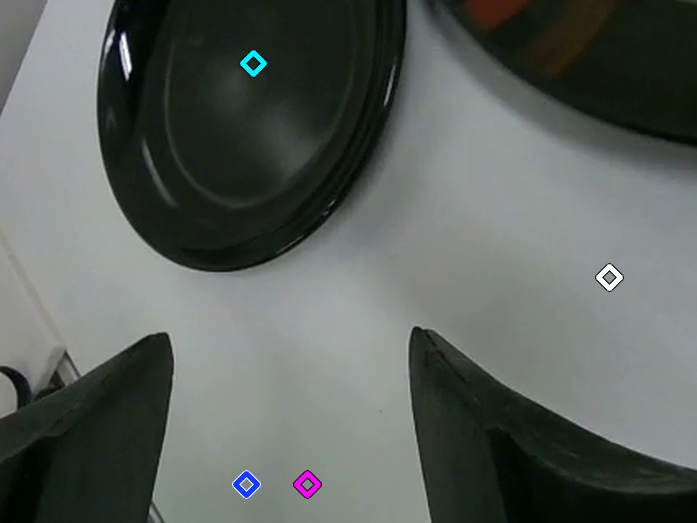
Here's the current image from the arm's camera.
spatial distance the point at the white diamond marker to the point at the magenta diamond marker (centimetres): 12
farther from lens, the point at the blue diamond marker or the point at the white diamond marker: point at the blue diamond marker
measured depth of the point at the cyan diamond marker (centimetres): 24
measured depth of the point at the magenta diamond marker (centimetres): 22
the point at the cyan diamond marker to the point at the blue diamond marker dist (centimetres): 15
